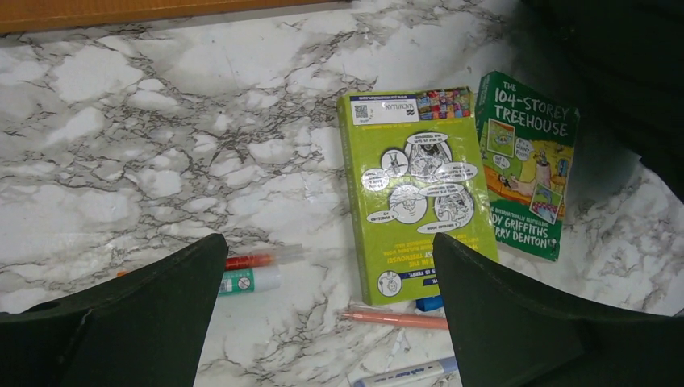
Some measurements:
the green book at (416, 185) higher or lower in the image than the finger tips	Higher
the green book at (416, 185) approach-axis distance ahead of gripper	0.138m
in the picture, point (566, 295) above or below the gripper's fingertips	Below
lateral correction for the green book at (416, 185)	Right: 0.076m
